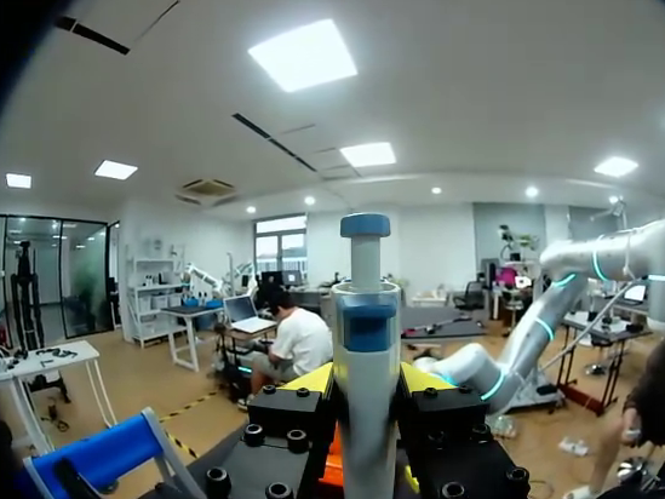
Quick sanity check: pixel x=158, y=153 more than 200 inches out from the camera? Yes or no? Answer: no
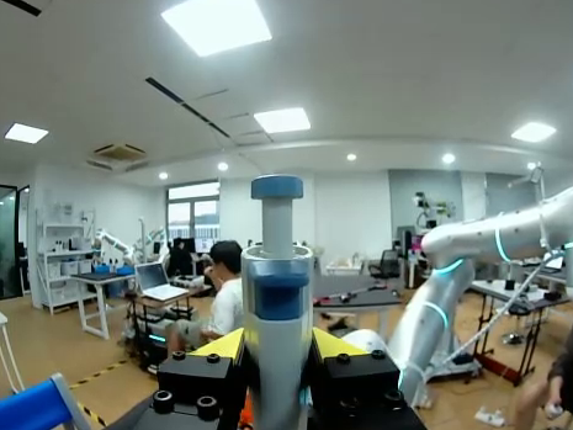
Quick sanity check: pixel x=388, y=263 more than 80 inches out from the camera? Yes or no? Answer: yes
